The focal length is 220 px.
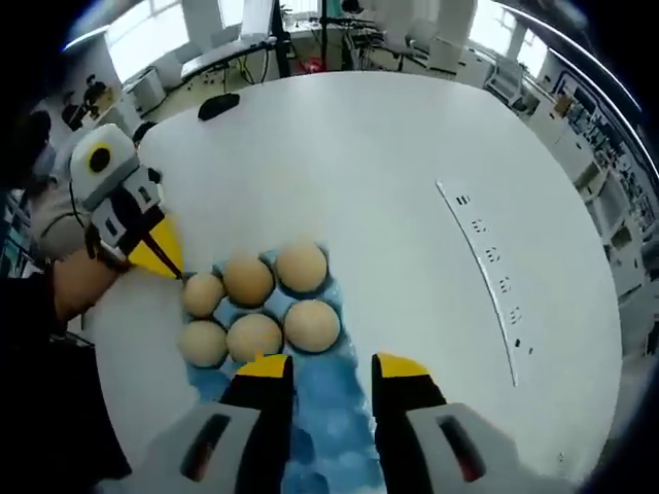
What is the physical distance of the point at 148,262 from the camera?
0.12m

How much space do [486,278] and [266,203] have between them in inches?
11.05

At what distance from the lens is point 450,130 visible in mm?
332

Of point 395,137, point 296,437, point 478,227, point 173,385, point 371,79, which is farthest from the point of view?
point 371,79

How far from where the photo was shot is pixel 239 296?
6.39 inches

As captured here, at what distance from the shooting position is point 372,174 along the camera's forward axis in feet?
0.88

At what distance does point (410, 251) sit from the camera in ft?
0.73

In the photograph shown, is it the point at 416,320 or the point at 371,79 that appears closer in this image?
the point at 416,320

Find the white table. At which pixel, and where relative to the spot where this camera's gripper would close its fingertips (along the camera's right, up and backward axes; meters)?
(391, 175), offset (0.067, 0.161, -0.142)

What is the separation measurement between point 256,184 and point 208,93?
9.795 ft

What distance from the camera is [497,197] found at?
0.26 meters

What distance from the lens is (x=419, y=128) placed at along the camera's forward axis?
1.065 feet

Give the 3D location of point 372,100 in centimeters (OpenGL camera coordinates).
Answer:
(8.2, 32.2, -36.5)

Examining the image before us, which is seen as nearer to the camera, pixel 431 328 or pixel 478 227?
pixel 431 328

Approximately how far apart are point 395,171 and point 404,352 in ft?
0.74

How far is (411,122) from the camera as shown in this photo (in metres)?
0.33

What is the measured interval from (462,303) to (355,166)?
0.22 meters

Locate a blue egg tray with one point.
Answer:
(324, 407)

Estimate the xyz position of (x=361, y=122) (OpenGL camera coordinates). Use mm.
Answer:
(50, 227, -323)
